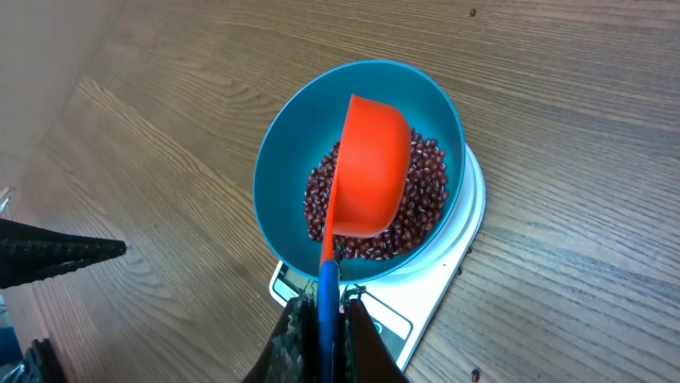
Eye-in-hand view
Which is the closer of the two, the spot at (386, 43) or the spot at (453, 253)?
spot at (453, 253)
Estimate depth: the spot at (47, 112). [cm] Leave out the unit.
75.4
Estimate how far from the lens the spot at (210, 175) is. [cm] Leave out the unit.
46.7
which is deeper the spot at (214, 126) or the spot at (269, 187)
spot at (214, 126)
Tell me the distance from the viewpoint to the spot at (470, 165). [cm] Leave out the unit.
27.2
